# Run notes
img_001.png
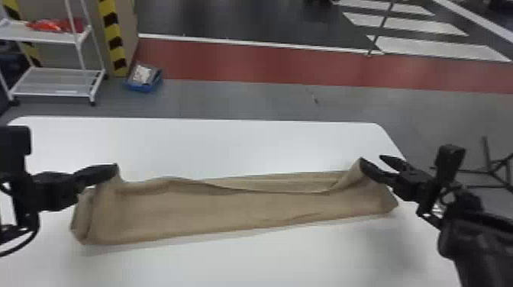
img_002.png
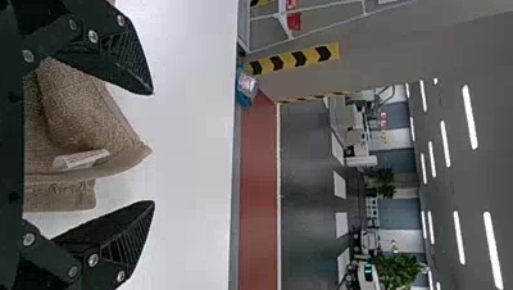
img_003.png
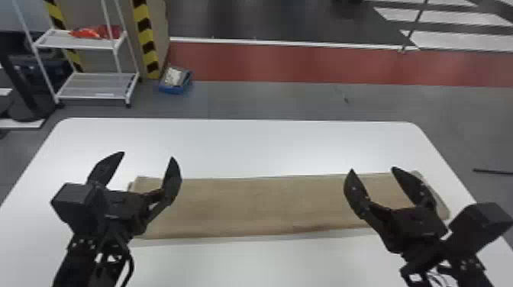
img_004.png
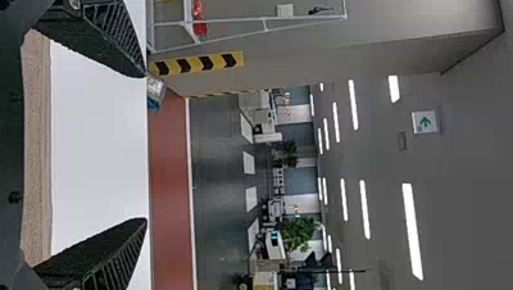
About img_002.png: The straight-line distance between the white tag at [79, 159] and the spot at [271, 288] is 2.84 meters.
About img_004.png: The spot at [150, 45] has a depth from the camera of 2.21 meters.
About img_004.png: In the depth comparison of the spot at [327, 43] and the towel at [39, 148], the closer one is the towel at [39, 148].
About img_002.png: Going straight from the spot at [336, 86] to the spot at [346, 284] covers 5.52 meters.
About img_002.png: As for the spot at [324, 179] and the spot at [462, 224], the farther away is the spot at [462, 224].
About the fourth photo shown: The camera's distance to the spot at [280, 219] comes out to 9.48 meters.
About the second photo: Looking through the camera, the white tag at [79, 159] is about 0.18 meters away.
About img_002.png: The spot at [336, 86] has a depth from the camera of 2.60 meters.
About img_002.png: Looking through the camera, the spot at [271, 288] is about 2.65 meters away.
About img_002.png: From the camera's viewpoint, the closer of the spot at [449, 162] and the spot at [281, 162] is the spot at [281, 162].
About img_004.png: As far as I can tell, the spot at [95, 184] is 0.43 meters from the camera.
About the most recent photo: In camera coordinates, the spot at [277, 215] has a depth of 9.51 meters.
